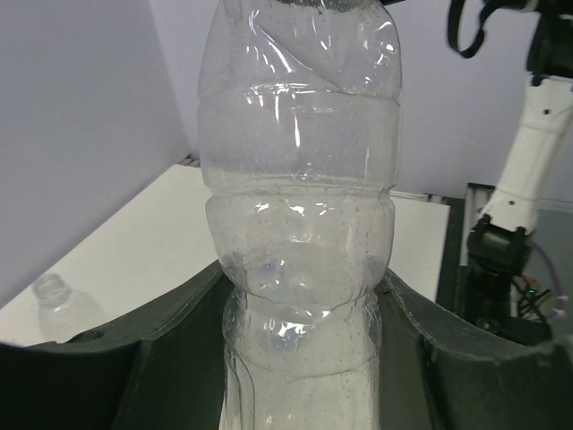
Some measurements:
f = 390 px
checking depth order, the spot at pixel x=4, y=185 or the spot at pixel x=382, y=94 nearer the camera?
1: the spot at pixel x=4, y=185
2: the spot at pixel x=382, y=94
2
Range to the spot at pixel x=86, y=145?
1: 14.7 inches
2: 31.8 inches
2
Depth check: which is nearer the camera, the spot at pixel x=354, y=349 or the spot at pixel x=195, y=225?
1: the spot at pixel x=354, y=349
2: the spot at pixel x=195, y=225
1
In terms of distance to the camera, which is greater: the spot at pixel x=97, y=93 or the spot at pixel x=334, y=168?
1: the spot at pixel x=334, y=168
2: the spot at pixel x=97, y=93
2
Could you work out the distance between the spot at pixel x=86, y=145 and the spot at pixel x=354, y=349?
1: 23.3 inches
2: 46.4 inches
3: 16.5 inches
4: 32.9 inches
4
